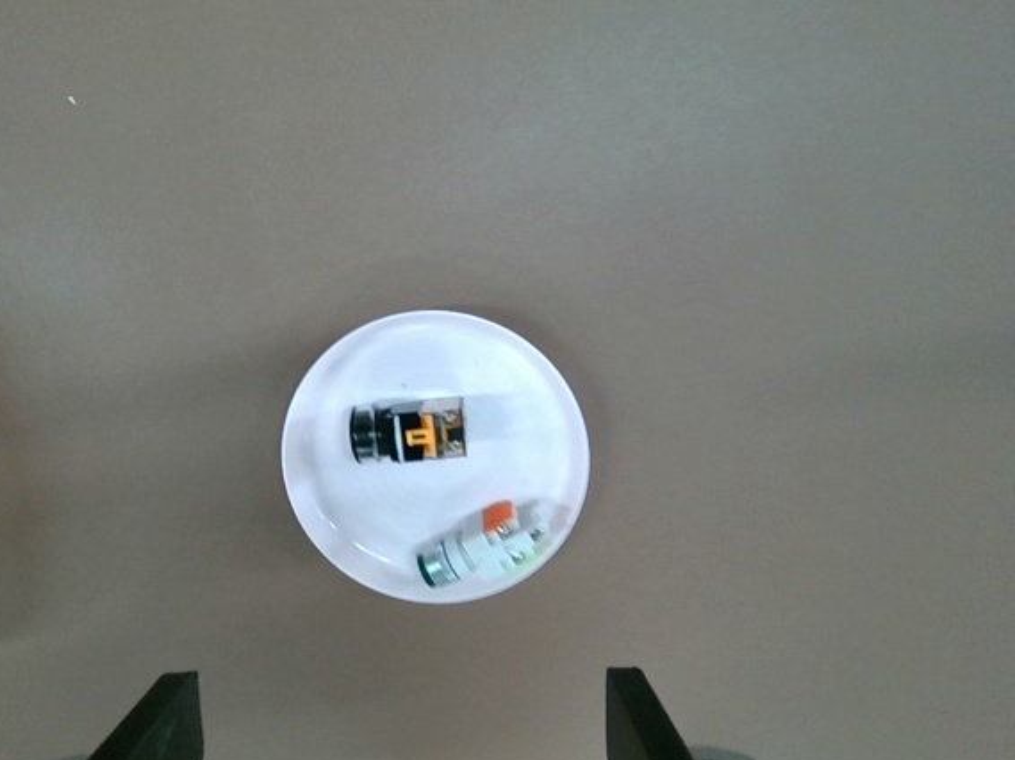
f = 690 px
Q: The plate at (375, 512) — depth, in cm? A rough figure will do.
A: 44
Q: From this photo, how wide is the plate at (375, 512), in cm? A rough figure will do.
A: 18
